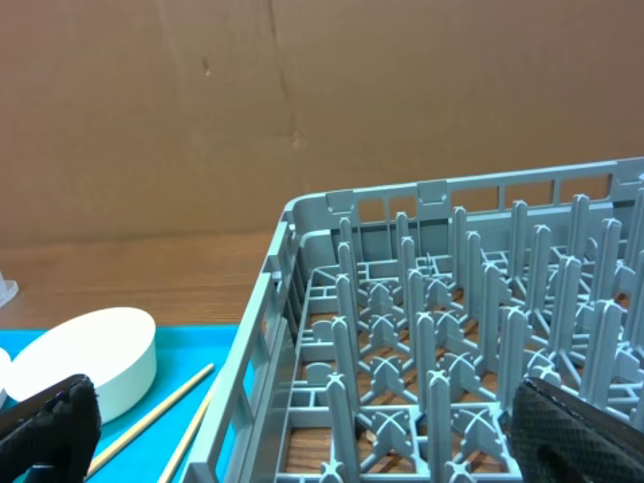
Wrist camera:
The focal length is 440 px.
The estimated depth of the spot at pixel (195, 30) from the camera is 22.4 inches.
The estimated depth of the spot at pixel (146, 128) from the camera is 25.0 inches.
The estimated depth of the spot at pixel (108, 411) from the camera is 13.0 inches.
